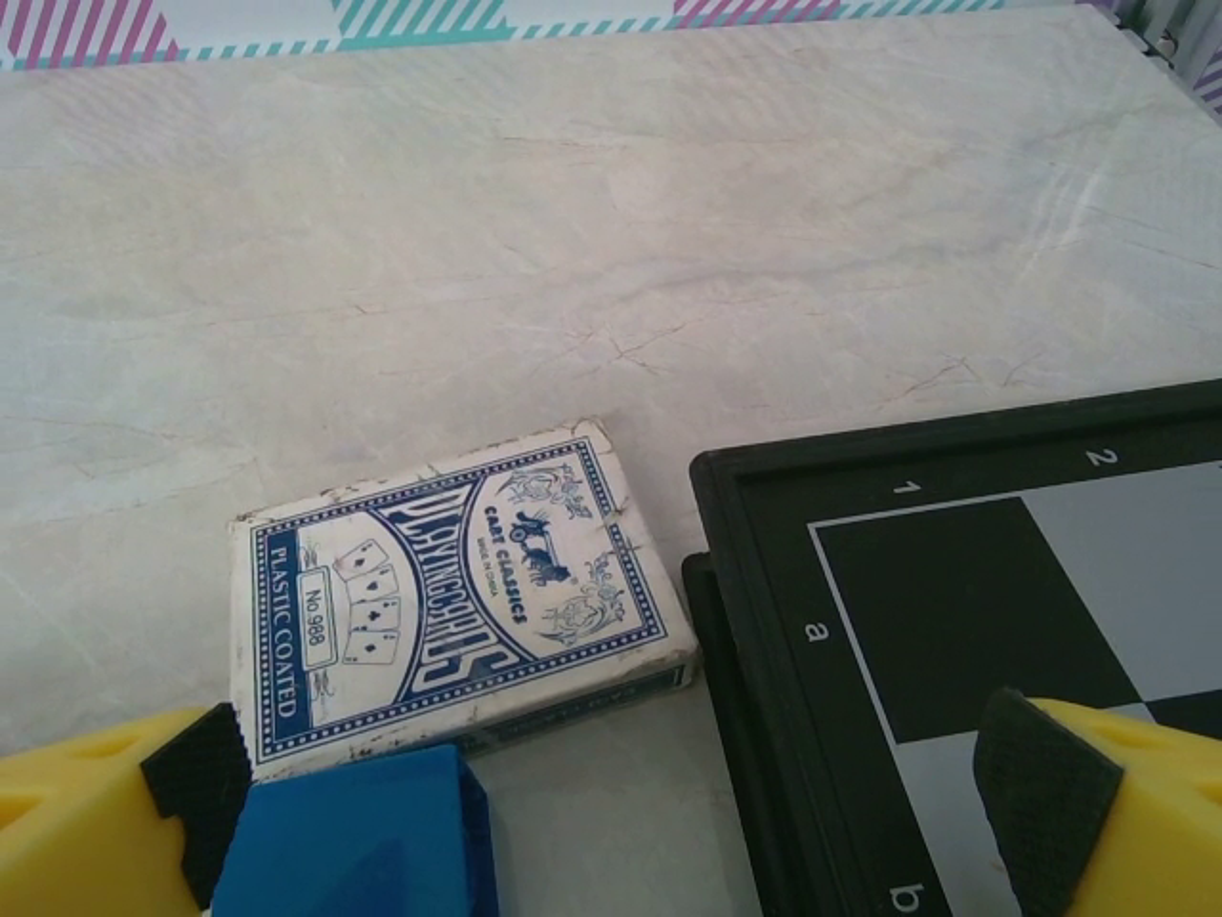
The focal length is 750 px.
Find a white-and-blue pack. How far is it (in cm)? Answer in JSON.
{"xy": [459, 591], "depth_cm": 15.7}
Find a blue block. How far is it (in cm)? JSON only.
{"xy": [354, 839], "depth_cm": 11.6}
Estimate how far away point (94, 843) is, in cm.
6.8
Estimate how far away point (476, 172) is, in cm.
29.1
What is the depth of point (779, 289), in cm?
24.1
